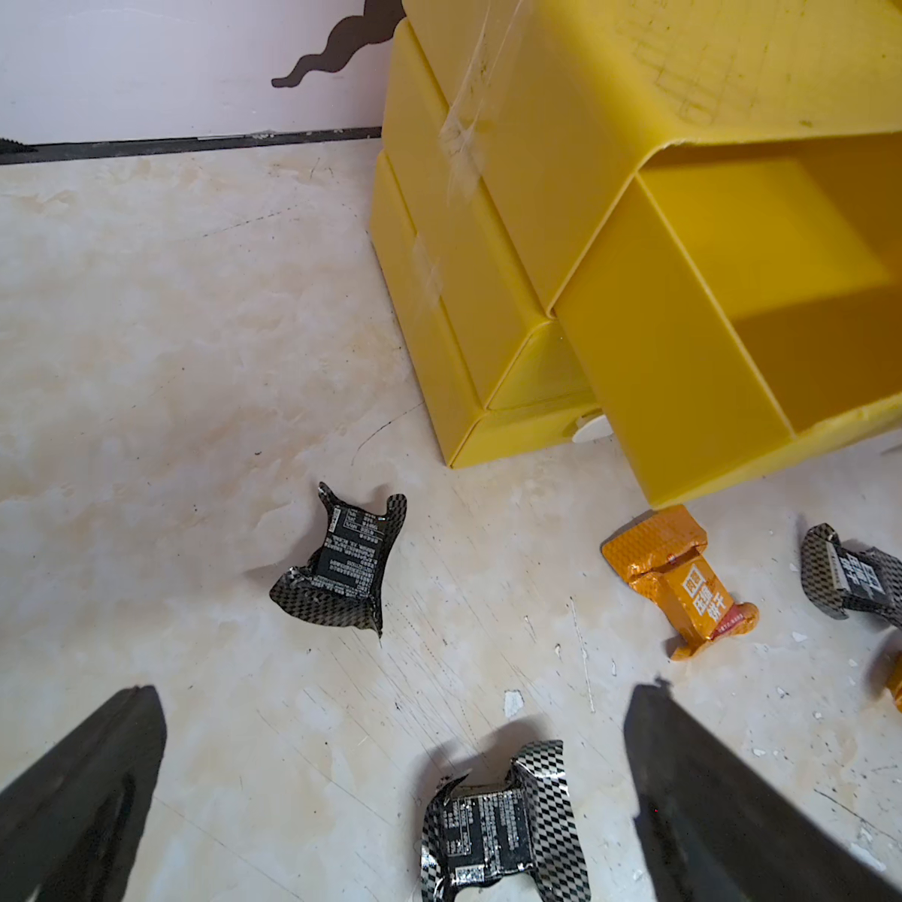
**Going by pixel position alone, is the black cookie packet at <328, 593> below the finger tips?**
no

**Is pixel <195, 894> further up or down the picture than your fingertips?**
down

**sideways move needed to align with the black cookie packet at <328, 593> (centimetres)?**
left: 2.9 cm

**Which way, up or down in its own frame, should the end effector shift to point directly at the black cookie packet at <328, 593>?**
down

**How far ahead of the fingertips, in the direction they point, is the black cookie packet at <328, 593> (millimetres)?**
about 144 mm

